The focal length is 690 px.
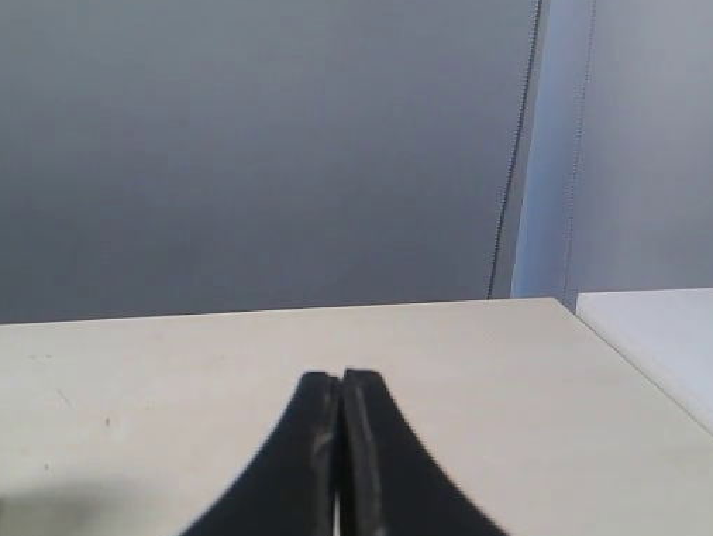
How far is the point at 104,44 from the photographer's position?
0.822 m

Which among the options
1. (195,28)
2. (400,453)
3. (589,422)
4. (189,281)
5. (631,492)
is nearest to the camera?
(400,453)

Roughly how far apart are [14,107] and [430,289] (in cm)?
61.6

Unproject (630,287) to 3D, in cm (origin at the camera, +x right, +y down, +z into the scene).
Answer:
(42.0, 2.8, 108.1)

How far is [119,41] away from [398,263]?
0.483m

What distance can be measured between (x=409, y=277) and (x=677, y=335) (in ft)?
1.459

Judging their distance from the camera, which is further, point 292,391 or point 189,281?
point 189,281

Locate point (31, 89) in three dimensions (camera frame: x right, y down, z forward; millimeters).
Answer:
(-390, -214, 825)

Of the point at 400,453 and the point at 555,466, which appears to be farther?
the point at 555,466

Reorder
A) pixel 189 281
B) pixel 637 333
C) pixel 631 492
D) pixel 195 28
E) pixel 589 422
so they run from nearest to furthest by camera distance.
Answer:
pixel 631 492 → pixel 589 422 → pixel 637 333 → pixel 195 28 → pixel 189 281

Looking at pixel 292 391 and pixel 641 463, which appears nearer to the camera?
pixel 641 463

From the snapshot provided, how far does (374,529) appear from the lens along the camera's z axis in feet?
0.240

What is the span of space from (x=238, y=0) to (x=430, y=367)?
0.516 metres

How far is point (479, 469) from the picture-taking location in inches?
18.84

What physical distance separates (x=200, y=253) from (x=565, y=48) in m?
0.568

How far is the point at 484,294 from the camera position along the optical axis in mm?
1088

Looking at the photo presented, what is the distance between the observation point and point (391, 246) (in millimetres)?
1016

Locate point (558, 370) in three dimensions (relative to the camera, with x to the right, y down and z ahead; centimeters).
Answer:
(17.3, 8.7, 60.6)

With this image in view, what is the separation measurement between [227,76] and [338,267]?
311mm

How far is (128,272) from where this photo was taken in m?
0.940

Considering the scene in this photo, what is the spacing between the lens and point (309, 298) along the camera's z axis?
101.9 cm

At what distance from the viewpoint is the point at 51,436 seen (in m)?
0.499

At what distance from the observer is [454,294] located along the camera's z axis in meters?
1.076
